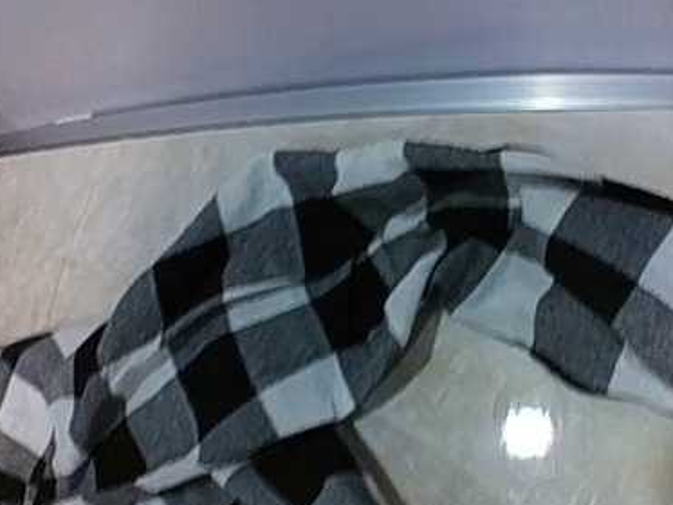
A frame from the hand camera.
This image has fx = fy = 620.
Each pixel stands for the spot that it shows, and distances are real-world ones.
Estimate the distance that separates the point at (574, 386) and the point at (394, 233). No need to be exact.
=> About 0.10 m.
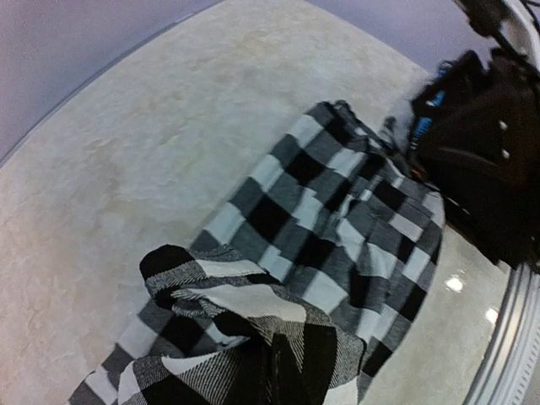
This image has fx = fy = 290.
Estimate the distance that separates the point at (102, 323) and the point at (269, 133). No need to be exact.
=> About 0.30 m.
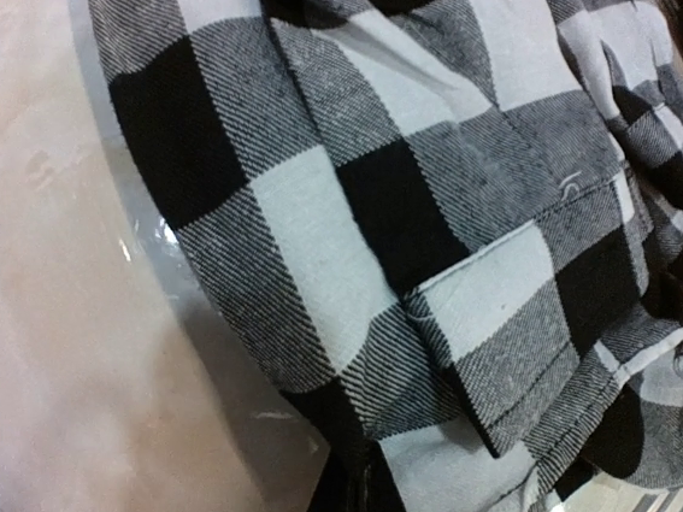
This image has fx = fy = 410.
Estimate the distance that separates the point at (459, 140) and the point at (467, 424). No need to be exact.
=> About 0.07 m.
